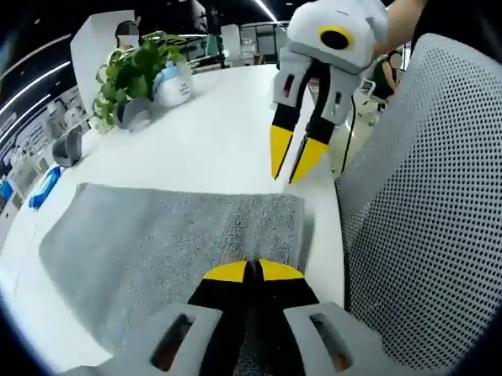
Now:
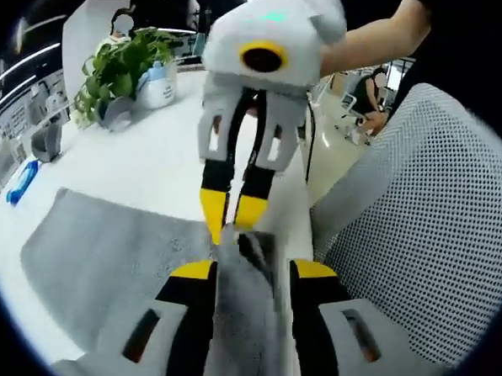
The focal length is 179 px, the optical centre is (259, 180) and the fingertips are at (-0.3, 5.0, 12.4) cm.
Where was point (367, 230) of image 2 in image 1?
[395, 197]
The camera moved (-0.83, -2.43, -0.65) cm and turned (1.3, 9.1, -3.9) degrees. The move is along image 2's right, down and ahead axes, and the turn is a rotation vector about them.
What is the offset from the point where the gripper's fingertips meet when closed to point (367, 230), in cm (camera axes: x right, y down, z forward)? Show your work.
Same point in image 1: (395, 197)
Lens distortion: too large to triangulate
Estimated depth ≈ 14.5 cm
Right of the camera ≈ 10.4 cm
Down from the camera ≈ 4.9 cm
Offset = (right, down, depth) - fingertips = (10.4, 4.9, 14.5) - (-0.3, 5.0, 12.4) = (10.7, -0.1, 2.1) cm
Between the fingers? no
